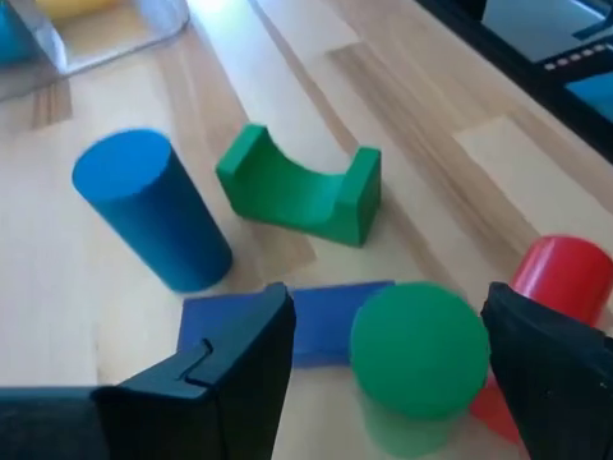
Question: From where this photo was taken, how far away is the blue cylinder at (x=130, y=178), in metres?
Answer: It's roughly 0.118 metres from the lens.

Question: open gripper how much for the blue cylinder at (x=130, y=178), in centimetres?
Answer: Something like 2.8 centimetres.

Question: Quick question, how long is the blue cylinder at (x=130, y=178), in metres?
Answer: It measures roughly 0.064 metres.

